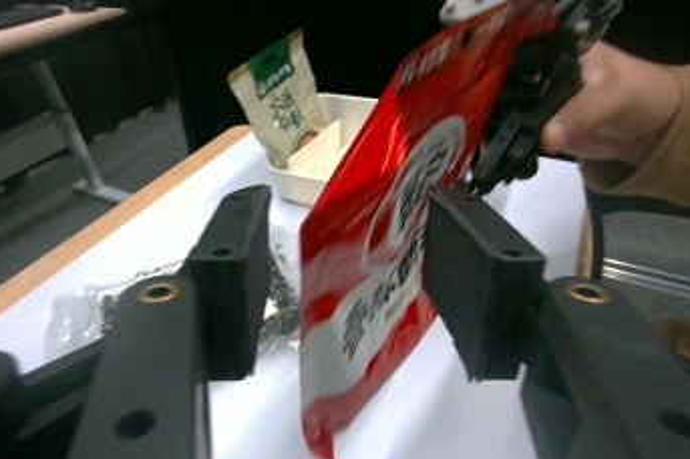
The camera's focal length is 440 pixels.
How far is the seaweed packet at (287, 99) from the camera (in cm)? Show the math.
Physical span ≈ 12.4 cm
Endpoints: (263, 51), (308, 141)
Span in pixels = sqrt((308 - 263)^2 + (141 - 51)^2) = 101 px
Depth = focal length * physical span / span in pixels = 440 * 12.4 / 101 = 54.0 cm
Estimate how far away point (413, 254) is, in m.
0.230
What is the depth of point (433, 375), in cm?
34.9
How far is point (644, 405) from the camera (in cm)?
5.3
